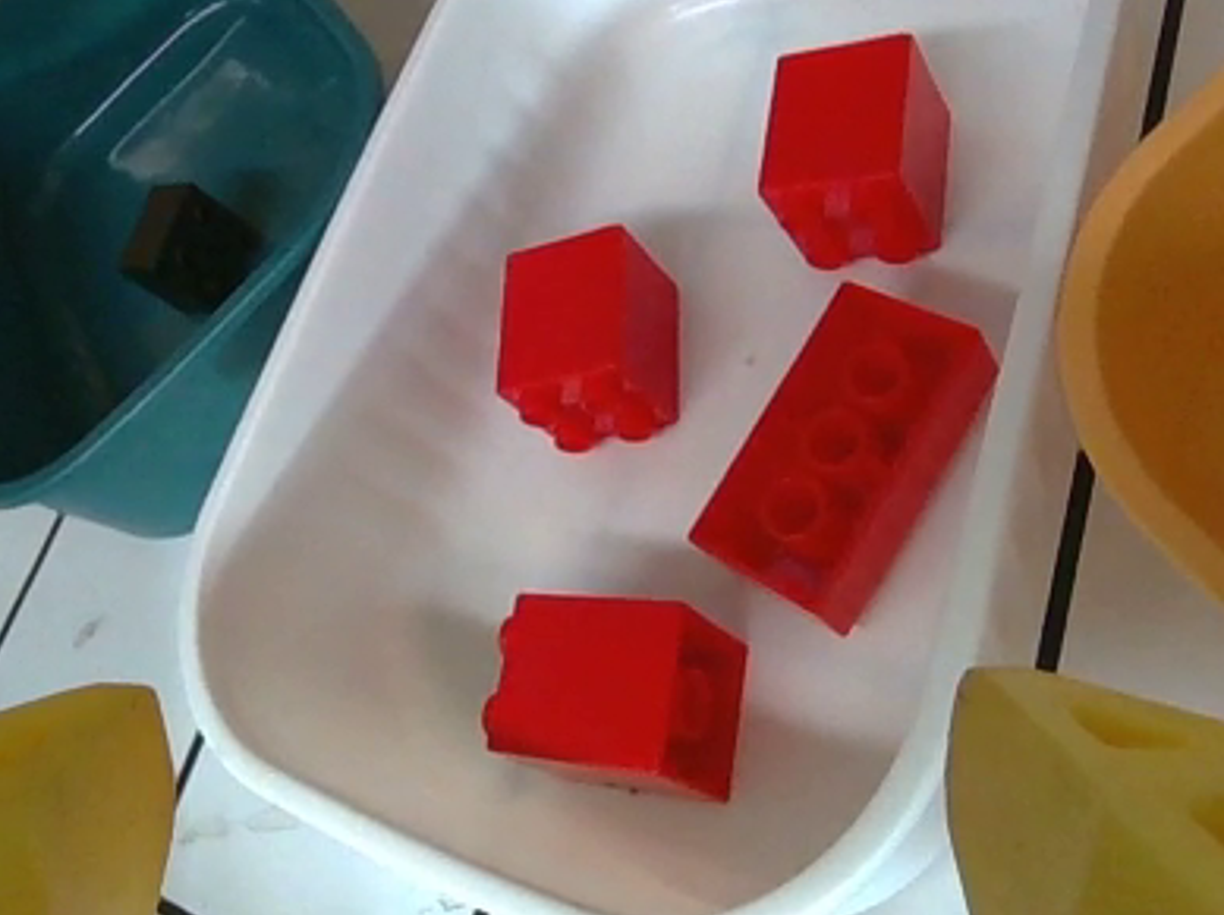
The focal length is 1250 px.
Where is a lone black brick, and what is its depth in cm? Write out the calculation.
Pixel: (190, 243)
Edges: (157, 298), (221, 201)
Apparent span = sqrt((221 - 157)^2 + (298 - 201)^2) = 116 px
Actual span: about 3.7 cm
Depth = focal length * actual span / apparent span = 1250 * 3.7 / 116 = 39.9 cm
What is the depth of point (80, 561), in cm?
38.4
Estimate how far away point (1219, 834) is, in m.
0.068
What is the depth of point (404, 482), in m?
0.304
